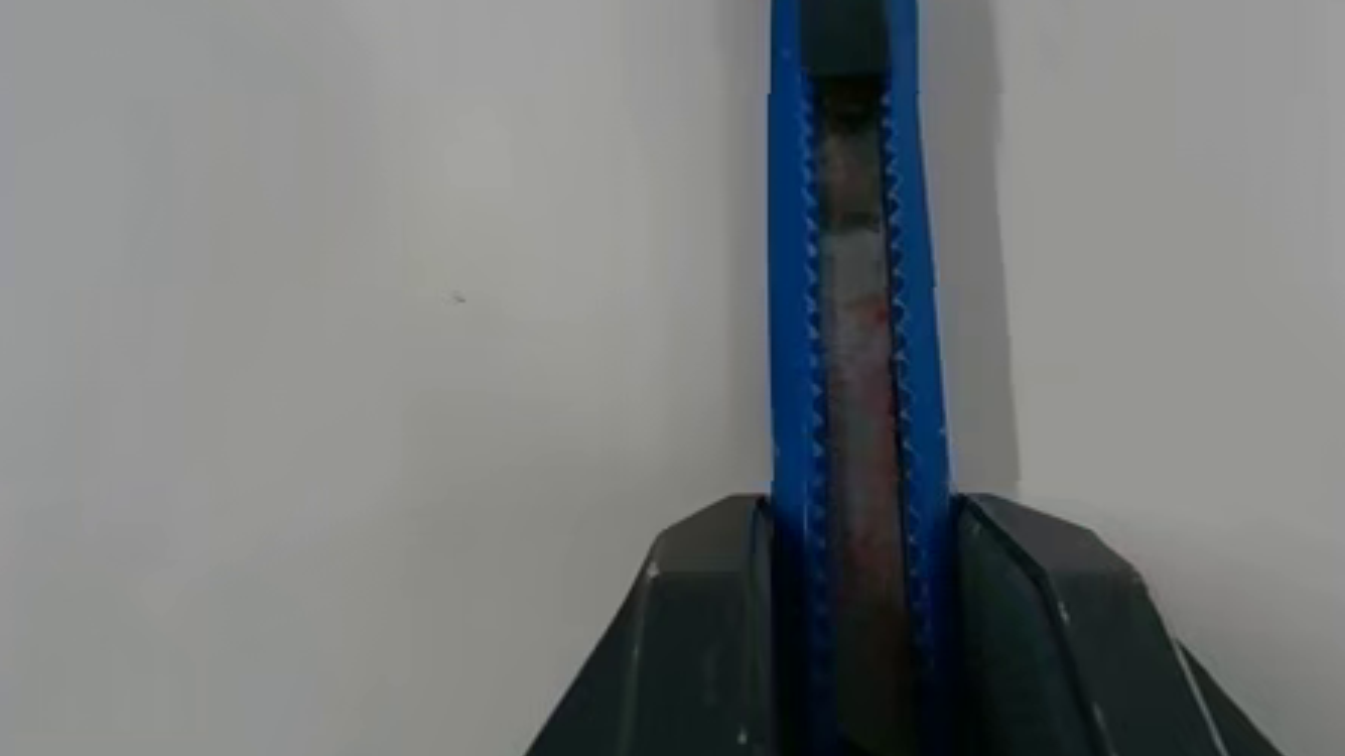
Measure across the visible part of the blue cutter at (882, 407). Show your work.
Real size ≈ 1.4 cm
Endpoints: (772, 413), (944, 405)
Size in the image = sqrt((944 - 772)^2 + (413 - 405)^2) = 172 px
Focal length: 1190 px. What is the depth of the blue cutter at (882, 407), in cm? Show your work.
Depth = focal length * real size / size in the image = 1190 * 1.4 / 172 = 9.7 cm
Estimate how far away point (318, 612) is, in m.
0.10
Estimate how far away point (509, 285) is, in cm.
11.5
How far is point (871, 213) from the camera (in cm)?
10.3
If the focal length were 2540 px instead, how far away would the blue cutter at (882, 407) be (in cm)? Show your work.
Depth = focal length * real size / size in the image = 2540 * 1.4 / 172 = 20.7 cm
